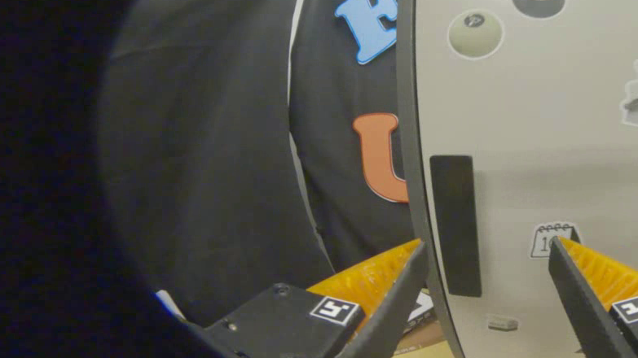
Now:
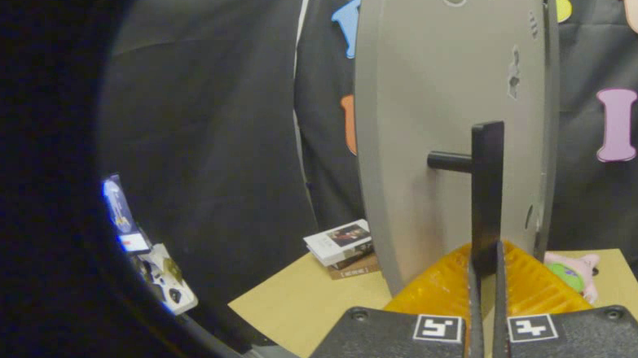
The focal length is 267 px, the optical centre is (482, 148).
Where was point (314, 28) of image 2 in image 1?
[312, 28]
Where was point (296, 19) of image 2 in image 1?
[289, 19]
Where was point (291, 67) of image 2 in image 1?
[287, 70]
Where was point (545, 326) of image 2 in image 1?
on the gripper
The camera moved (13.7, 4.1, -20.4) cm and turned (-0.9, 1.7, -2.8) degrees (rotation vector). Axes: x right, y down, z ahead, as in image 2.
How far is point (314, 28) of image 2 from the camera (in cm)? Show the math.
In image 1: (312, 28)
Lens distortion: too large to triangulate
Depth ≈ 103.6 cm
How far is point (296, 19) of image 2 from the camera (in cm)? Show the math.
In image 1: (289, 19)
Lens distortion: too large to triangulate
Depth ≈ 98.1 cm
